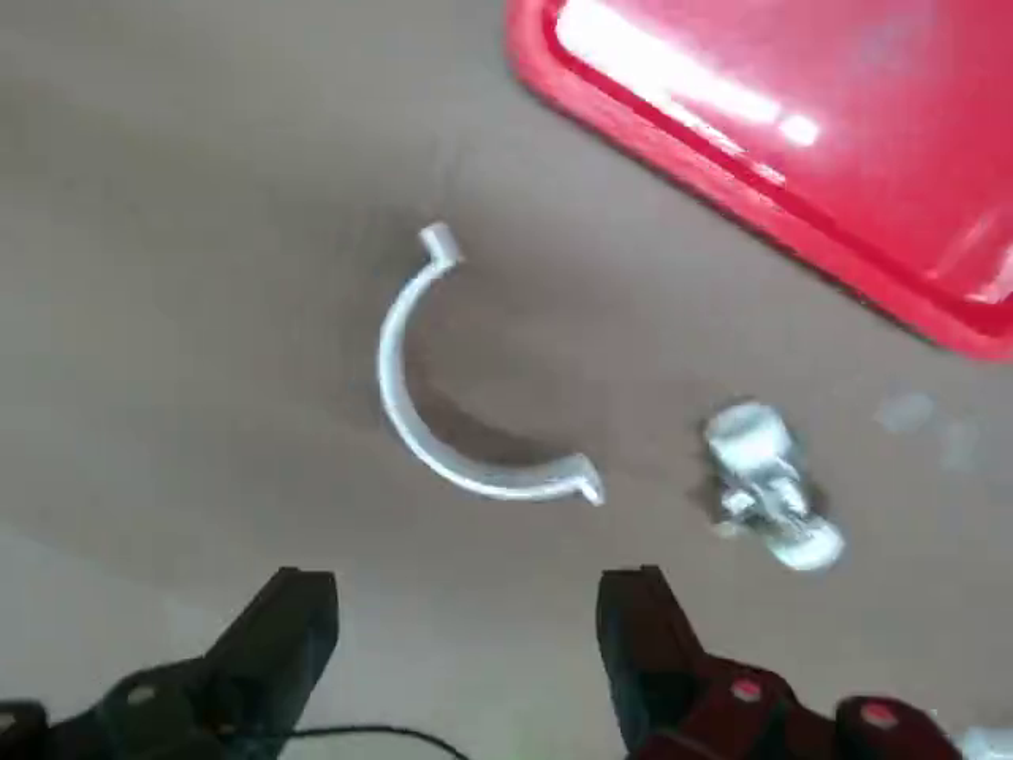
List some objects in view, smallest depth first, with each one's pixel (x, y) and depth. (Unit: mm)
red plastic tray: [872, 140], 321 mm
curved white metal bracket: [573, 474], 395 mm

